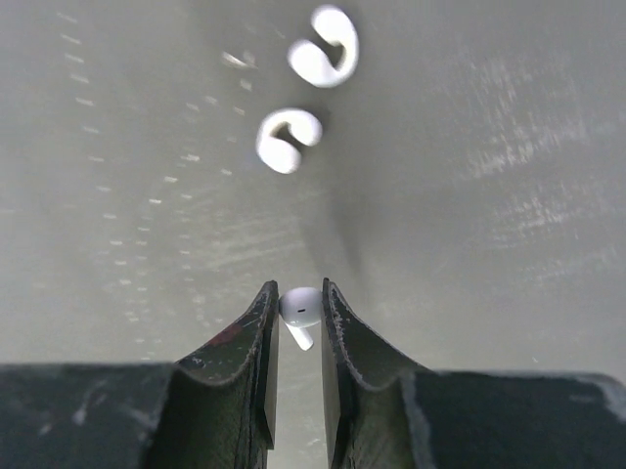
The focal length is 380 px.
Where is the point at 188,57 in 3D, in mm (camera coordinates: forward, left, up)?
(169, 55, 80)

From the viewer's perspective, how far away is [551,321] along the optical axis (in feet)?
0.56

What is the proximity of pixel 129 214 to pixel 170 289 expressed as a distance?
46 millimetres

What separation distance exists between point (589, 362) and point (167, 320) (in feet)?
0.70

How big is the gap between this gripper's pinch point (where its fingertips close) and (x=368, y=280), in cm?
4.5

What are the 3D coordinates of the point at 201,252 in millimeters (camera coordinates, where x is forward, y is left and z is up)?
(199, 58, -8)

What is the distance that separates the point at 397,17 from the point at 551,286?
12.9 centimetres

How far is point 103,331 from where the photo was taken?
0.23 meters

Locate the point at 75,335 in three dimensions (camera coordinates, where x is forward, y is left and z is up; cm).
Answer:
(24.0, 15.0, -6.2)

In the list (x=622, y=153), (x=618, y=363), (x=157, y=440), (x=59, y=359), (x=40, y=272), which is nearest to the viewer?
(x=157, y=440)

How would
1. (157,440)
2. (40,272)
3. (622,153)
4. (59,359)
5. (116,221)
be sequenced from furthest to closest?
(59,359) → (40,272) → (116,221) → (622,153) → (157,440)

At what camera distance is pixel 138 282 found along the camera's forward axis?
21.6 centimetres

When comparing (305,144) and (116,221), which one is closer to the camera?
(305,144)

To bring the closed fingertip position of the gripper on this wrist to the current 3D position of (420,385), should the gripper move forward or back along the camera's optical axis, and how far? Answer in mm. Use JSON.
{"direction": "back", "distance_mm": 116}

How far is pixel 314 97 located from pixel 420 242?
78 mm

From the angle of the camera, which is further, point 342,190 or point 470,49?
point 342,190

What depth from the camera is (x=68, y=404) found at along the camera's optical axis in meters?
0.03

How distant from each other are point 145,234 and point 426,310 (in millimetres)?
150

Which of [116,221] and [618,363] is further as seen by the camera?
[116,221]

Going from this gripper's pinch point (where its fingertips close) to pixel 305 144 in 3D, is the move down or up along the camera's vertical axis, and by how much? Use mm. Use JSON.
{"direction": "up", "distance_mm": 59}

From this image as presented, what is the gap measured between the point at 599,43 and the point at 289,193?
0.13 metres

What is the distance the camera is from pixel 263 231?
7.38 inches

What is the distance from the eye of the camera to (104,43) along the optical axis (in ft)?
0.58

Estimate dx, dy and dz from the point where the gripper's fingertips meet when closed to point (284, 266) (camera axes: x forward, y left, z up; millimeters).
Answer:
(42, 11, 6)

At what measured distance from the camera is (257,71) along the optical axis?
0.539 ft

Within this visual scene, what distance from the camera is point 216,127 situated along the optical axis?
17.6 centimetres

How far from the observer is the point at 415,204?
167 mm
